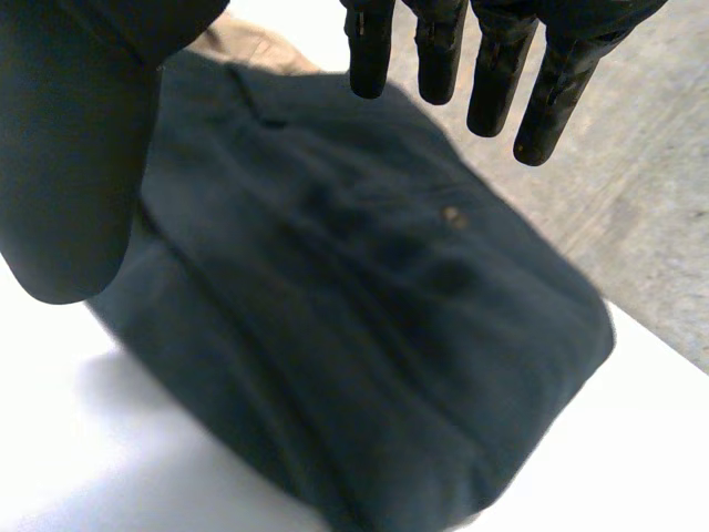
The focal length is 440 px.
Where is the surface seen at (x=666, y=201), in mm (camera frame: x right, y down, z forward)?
(414, -80, 566)

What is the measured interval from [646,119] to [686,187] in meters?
0.106

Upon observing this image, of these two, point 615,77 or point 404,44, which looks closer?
point 615,77

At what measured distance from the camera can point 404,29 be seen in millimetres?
837

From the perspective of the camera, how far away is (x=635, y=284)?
23.16 inches

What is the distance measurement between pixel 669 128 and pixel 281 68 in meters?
0.501

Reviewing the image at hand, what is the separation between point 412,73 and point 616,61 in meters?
0.344

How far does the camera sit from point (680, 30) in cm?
55.7

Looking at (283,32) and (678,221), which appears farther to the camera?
(283,32)

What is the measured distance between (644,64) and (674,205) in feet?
0.641

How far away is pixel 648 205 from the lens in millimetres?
579

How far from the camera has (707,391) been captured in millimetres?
455

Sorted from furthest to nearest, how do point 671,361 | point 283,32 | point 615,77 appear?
point 283,32
point 615,77
point 671,361

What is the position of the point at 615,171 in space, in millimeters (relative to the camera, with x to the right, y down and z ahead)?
(370, -127, 605)

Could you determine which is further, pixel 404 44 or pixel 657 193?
pixel 404 44

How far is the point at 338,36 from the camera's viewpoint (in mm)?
866

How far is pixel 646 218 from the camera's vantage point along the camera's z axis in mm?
580

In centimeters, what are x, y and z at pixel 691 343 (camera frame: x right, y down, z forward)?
(43.3, 10.2, 54.8)

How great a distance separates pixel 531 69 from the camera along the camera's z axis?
0.679 meters

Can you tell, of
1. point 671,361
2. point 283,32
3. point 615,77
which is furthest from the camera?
point 283,32

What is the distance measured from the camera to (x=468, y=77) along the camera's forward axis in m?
0.749

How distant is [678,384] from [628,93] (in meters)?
0.396

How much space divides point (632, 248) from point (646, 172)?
0.340 feet
